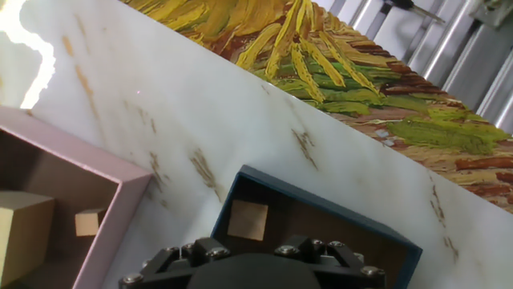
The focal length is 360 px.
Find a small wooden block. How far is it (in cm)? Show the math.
Pixel: (248, 217)
Endpoints: (230, 217), (265, 223)
Size in pixels = √((265 - 230)² + (223 - 217)²) = 36 px
True size ≈ 3.0 cm
Depth = focal length · true size / size in pixels = 360 · 3.0 / 36 = 30.0 cm
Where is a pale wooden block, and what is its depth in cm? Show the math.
Pixel: (26, 208)
Endpoints: (27, 193), (27, 272)
Size in pixels = 272 - 193 = 79 px
True size ≈ 6.7 cm
Depth = focal length · true size / size in pixels = 360 · 6.7 / 79 = 30.5 cm
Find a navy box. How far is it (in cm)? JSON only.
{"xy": [303, 213], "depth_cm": 33.4}
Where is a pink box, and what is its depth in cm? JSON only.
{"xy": [54, 167], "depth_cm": 33.5}
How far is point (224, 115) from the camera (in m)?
0.34
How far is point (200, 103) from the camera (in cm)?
33.5
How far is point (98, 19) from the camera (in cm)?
33.4
